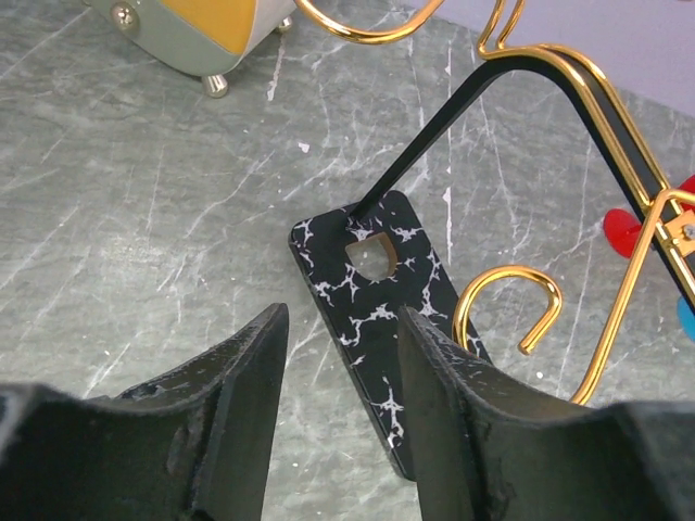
Q: Determine whether point x=597, y=48 is positioned farther from the camera than point x=392, y=239. Answer in JSON.
A: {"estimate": true}
Q: Compute the depth of point x=266, y=15 in camera coordinates. Measure in millimeters. Answer in JSON.
A: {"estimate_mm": 340}
Q: What is the true 3D distance from point x=392, y=239 to point x=266, y=15? Measure in millimeters. Answer in JSON.
A: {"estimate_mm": 231}
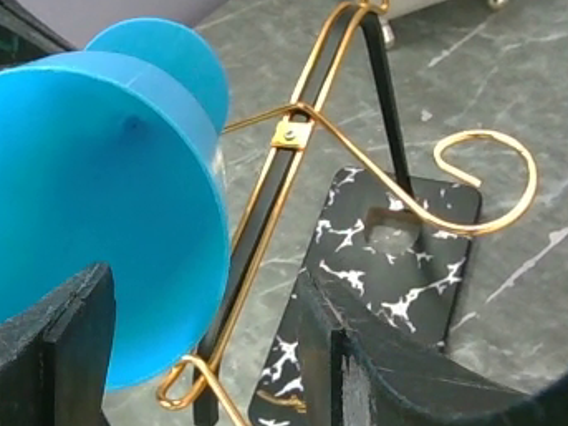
Q: Determine whether point x=451, y=115 is positioned farther from the camera than point x=353, y=319. Answer in JSON.
A: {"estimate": true}
Q: Compute the depth of point x=55, y=47 in camera coordinates. Measure in millimeters. Answer in JSON.
A: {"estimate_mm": 287}
Q: What is the true 3D distance from point x=365, y=196 to point x=451, y=115? Measure in millimeters. Answer in JSON.
A: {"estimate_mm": 131}
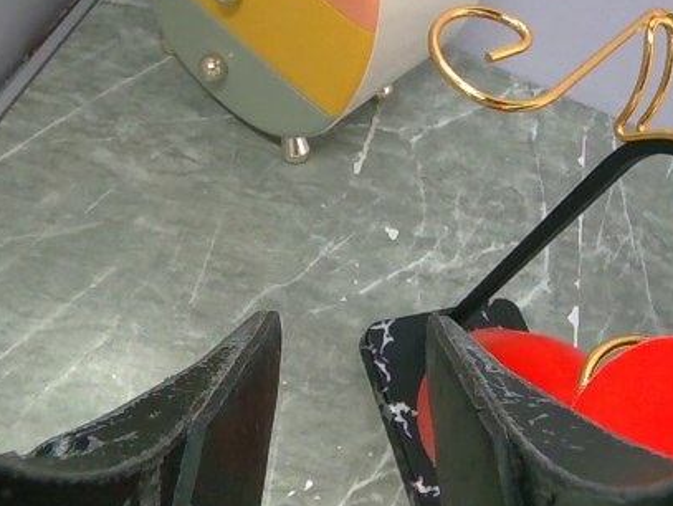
Q: Determine whether point x=660, y=147 is positioned farther from the camera than point x=625, y=485. Answer in JSON.
A: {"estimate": true}
Q: Compute the depth of point x=182, y=159 in camera coordinates. Measure in millimeters. Answer in JSON.
A: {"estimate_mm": 536}
Q: What is the true 3D distance from point x=182, y=159 to point x=625, y=485? Measure in millimeters. Answer in JSON.
A: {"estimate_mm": 508}
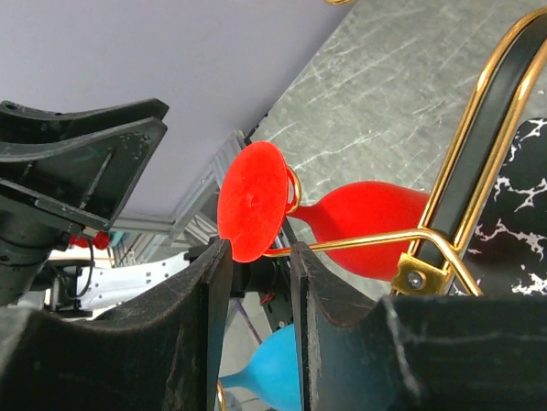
Q: Determine whether point x=40, y=256 is positioned farther from the camera than point x=374, y=172. Answer in JSON.
A: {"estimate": false}
Q: Compute the depth of point x=82, y=232 in camera coordinates. Measure in millimeters. Answer in JSON.
A: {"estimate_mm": 257}
Q: What is the true 3D distance from point x=379, y=221 to point x=219, y=278? Measure in millimeters. Answer in JSON.
A: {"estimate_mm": 168}
